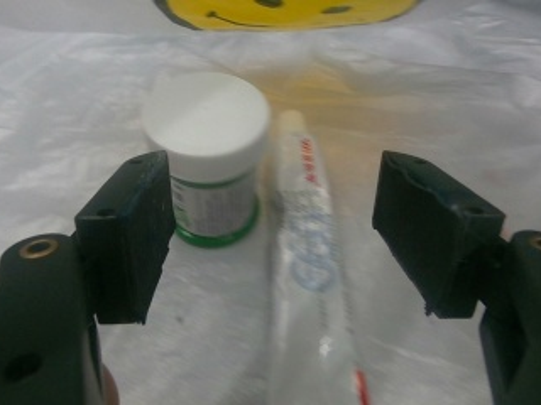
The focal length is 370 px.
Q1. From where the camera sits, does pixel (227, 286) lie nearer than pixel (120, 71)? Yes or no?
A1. Yes.

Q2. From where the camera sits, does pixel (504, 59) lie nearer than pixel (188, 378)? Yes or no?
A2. No.

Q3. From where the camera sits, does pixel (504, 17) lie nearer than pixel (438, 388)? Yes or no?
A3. No.

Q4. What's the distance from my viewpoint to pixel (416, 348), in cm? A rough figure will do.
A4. 13 cm.

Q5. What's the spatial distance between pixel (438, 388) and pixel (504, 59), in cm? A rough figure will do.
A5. 20 cm.

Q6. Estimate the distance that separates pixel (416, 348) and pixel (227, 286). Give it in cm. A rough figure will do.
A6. 7 cm.

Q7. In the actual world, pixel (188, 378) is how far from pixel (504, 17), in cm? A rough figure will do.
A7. 30 cm.

